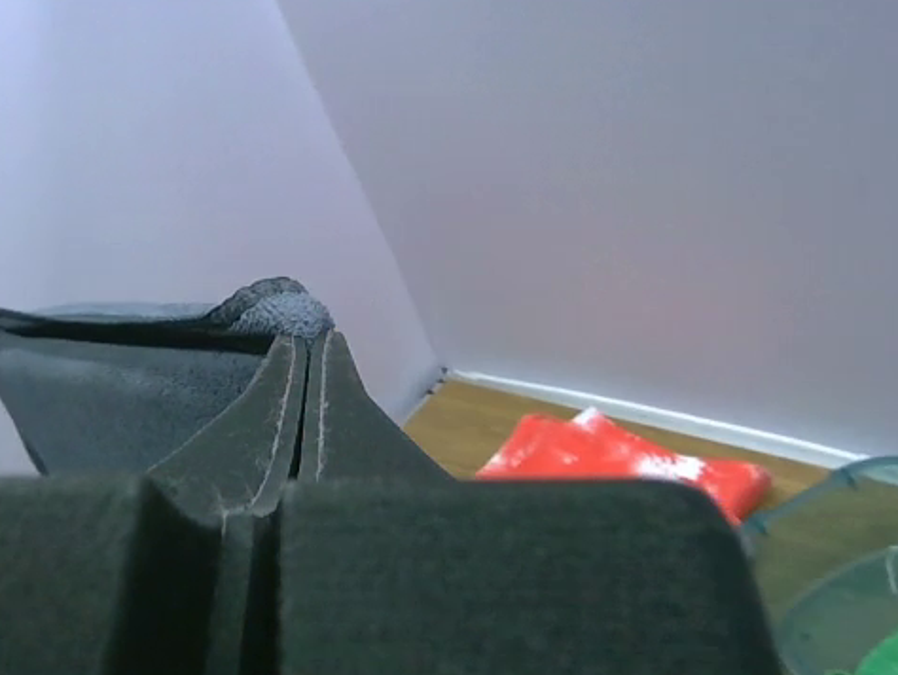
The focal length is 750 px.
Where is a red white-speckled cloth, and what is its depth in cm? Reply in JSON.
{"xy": [614, 461], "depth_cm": 87.6}
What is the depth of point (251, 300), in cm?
15.0
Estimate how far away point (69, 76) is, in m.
0.85
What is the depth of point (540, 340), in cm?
106.5
